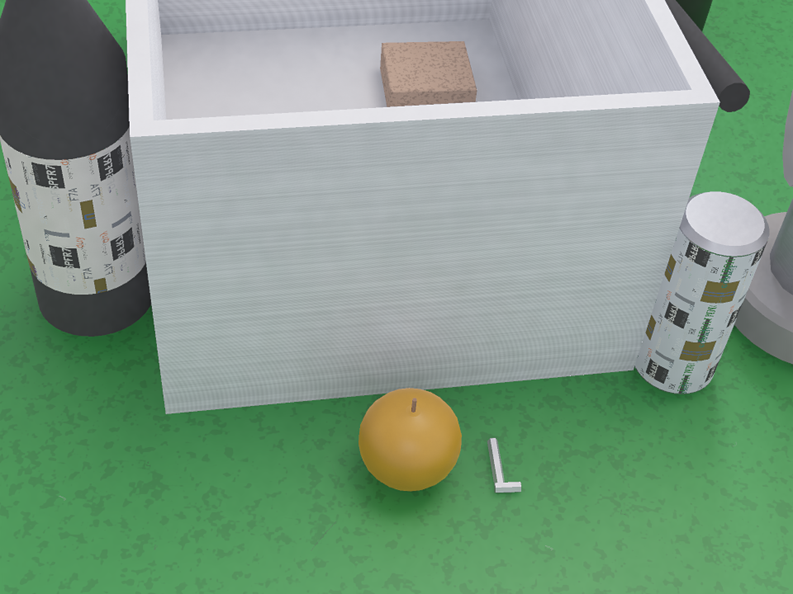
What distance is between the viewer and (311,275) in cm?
67.6

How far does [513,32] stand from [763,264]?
28.8 cm

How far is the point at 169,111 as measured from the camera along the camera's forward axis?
93.5 cm

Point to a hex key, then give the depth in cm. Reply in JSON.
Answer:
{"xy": [499, 470], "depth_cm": 72.5}

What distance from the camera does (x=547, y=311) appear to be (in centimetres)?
73.3

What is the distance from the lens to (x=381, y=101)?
3.147ft

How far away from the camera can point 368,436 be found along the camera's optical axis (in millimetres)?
692

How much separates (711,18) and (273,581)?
66.4cm

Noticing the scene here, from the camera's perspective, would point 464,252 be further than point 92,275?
No

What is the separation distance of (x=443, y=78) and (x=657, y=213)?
0.304 metres

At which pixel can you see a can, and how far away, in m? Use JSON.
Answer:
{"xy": [701, 291], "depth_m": 0.707}

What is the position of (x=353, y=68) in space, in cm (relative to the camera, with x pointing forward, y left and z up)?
(98.6, 3.4, 18.5)

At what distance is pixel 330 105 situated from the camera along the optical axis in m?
0.953

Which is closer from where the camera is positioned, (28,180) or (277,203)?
(277,203)

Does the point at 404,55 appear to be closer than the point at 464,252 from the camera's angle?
No

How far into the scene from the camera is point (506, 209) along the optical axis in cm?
66.3

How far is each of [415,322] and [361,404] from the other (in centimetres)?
7.3

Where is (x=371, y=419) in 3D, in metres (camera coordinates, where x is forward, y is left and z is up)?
(0.695, 0.014, -0.070)

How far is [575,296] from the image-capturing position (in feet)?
2.385
